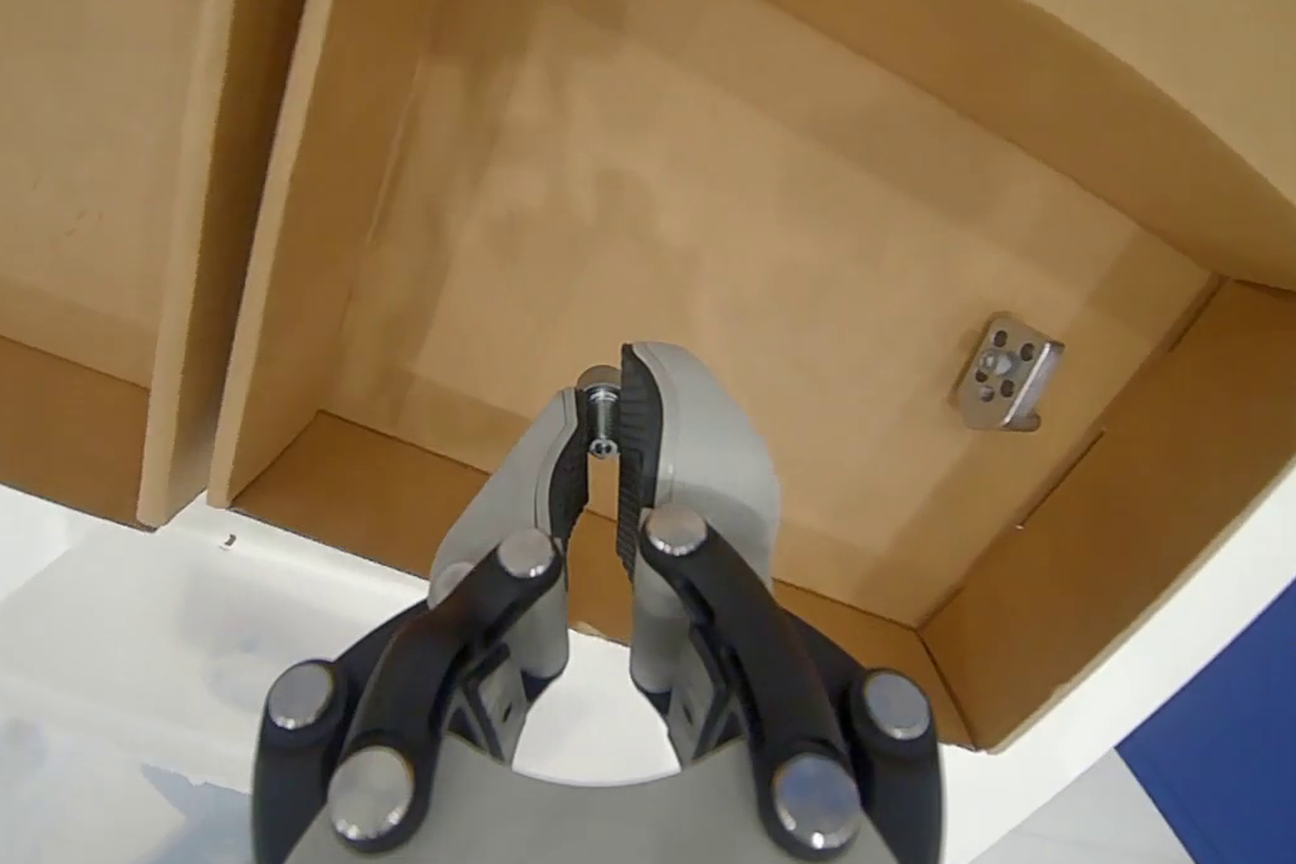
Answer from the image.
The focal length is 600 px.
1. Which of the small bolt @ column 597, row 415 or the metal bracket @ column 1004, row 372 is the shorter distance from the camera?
The small bolt.
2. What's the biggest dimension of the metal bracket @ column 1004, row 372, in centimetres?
4.0 cm.
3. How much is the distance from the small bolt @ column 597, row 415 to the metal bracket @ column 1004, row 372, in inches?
6.9 in.
